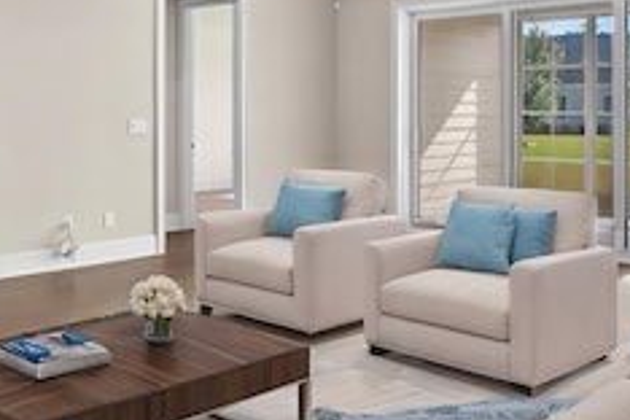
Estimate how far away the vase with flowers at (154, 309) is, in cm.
308.8
